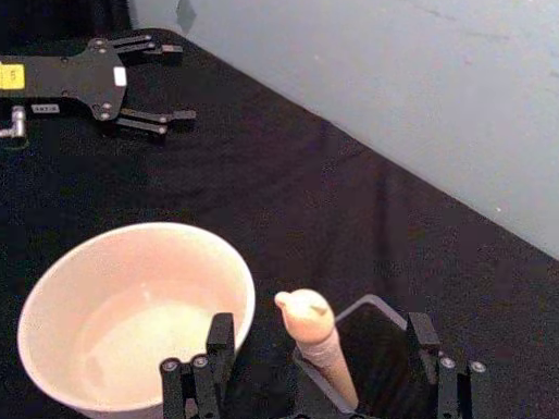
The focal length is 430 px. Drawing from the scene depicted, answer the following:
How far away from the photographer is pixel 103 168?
0.47 metres

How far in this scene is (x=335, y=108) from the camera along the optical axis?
22.13 inches

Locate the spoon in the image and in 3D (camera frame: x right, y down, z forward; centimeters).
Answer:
(314, 341), at (1.3, 4.8, 15.8)

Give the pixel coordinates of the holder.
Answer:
(360,306)

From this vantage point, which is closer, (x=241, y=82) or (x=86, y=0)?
(x=241, y=82)

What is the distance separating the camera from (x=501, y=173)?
1.366 ft

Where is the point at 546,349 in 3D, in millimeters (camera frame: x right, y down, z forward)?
(206, 108, 322)

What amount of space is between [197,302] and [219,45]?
20.68 inches

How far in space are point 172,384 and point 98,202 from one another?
339 millimetres

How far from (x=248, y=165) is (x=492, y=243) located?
26.9 centimetres

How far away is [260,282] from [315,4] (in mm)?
355

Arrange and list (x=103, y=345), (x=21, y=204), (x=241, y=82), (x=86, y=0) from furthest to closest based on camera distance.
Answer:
(x=86, y=0) > (x=241, y=82) > (x=21, y=204) > (x=103, y=345)

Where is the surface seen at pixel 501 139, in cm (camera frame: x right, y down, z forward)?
(21.7, -6.8, 40.3)

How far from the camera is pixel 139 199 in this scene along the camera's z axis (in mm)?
437

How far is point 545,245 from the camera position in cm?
41.0

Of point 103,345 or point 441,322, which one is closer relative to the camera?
point 103,345

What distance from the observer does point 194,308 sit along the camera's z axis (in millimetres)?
323

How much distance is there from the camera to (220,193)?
45.2cm

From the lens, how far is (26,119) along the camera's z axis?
335mm
